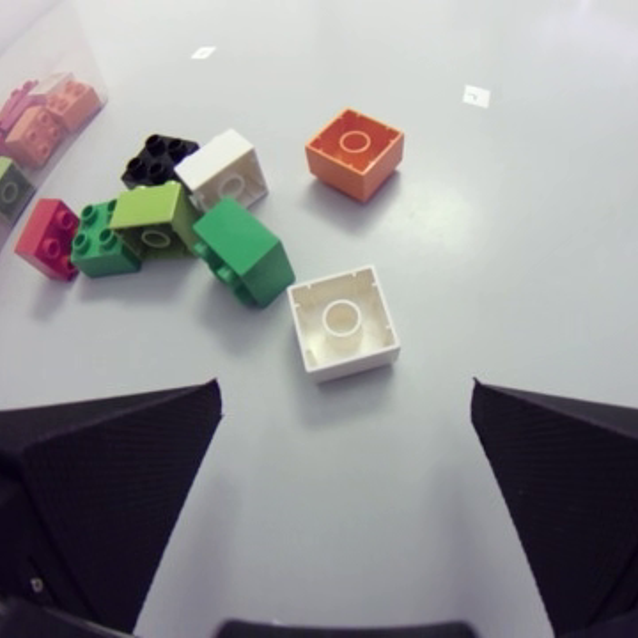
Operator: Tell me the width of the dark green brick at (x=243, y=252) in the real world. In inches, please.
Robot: It's about 1.0 inches across.
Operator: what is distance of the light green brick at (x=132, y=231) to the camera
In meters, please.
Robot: Estimated at 0.158 meters.
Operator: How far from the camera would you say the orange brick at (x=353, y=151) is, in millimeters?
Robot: It's roughly 164 millimeters from the lens.
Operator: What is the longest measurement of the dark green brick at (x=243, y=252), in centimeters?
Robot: I make the dark green brick at (x=243, y=252) about 4.3 centimeters.
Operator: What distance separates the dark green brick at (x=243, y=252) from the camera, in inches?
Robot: It's about 5.3 inches away.
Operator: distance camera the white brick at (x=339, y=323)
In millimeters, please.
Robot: 143 millimeters.
